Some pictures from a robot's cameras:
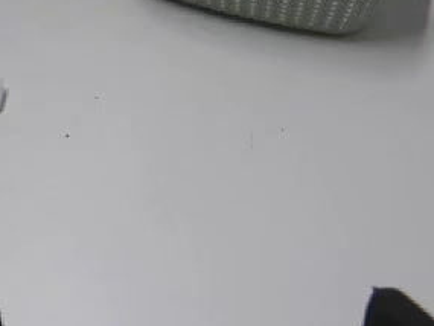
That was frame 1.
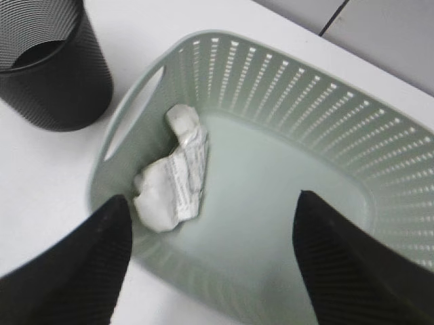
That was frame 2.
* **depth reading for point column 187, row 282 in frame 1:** 38.4 cm.
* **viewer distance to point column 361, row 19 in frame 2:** 28.6 cm.
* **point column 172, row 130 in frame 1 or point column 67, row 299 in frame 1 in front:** Point column 67, row 299 in frame 1.
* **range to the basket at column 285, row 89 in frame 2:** 21.9 cm.
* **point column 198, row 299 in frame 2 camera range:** 19.2 cm.
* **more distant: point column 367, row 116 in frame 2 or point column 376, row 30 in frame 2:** Point column 376, row 30 in frame 2.
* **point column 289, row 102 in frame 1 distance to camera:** 47.5 cm.
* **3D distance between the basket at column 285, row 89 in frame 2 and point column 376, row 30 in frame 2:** 13.0 cm.
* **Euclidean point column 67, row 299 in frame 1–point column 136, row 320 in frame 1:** 3.7 cm.
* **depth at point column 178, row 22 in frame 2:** 29.0 cm.
